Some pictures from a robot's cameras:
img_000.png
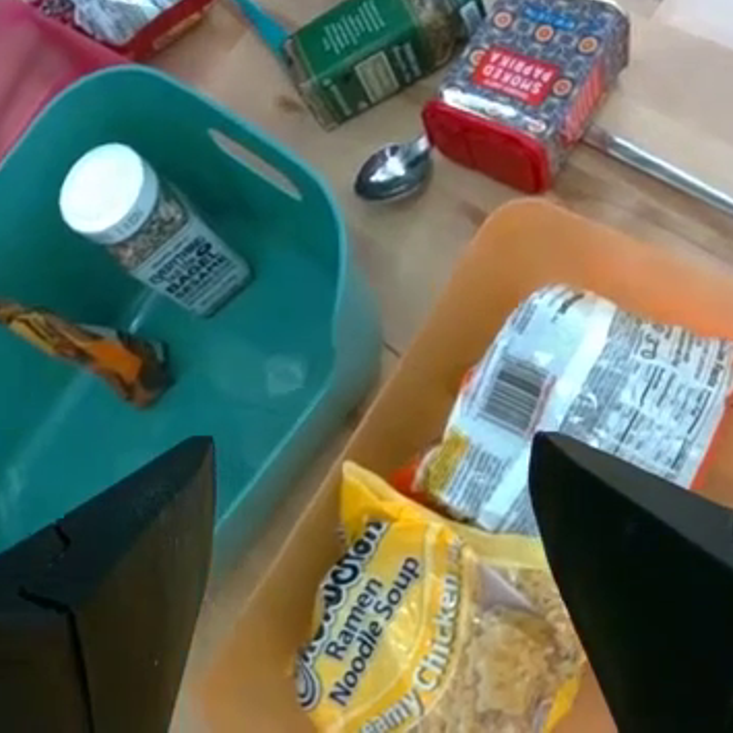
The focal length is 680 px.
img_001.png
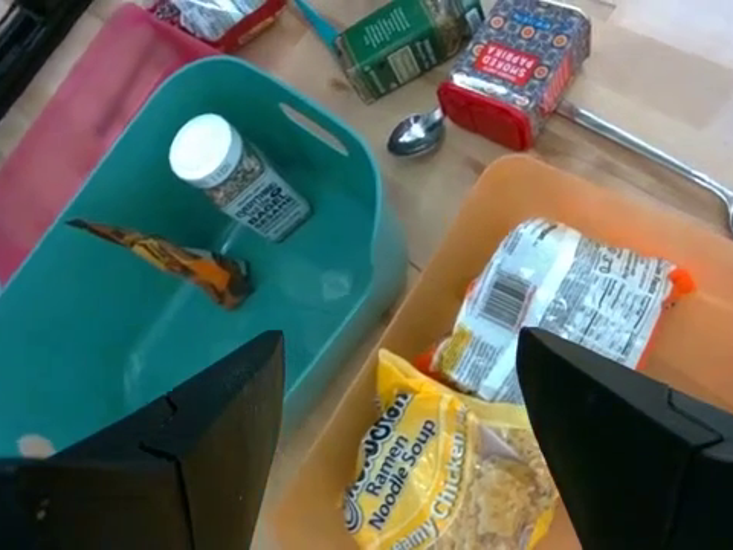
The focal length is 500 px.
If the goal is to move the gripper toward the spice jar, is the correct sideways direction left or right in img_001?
Left
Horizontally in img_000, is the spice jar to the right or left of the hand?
Left
